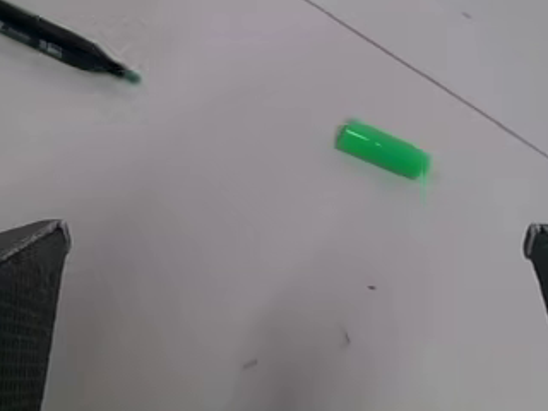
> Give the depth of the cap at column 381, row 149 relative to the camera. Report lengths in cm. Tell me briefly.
About 26.5cm from the camera.
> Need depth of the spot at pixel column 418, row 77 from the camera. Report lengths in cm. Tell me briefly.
I'd estimate 32.3cm.
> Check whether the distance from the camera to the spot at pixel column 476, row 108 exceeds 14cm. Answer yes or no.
Yes.
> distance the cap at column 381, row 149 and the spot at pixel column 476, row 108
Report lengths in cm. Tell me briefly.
Around 8.2cm.
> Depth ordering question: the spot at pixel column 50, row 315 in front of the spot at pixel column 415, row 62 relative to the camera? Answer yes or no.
Yes.
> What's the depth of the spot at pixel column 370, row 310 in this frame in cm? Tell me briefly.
Roughly 21.7cm from the viewpoint.
